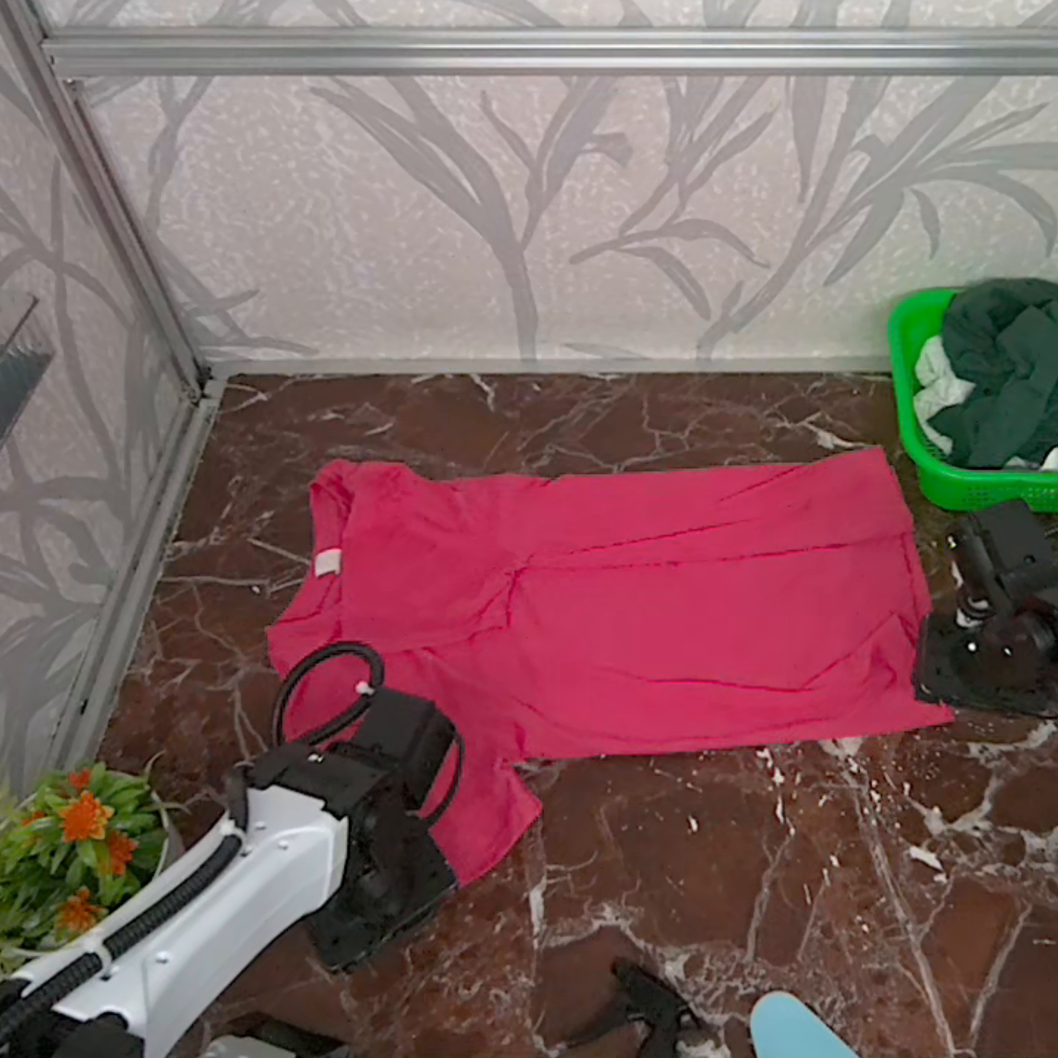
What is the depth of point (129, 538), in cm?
114.5
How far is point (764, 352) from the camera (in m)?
1.28
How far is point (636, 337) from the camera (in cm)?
125.6
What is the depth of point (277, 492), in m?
1.14
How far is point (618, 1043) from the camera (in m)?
0.79
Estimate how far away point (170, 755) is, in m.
0.95
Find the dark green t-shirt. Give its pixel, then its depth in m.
(1051, 365), 1.065 m
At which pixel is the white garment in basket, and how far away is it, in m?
(940, 387), 1.186 m
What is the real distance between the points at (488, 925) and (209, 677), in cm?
35.2
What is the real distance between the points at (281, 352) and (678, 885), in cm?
76.7
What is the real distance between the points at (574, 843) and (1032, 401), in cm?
60.0
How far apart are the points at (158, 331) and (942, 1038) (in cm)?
101.1
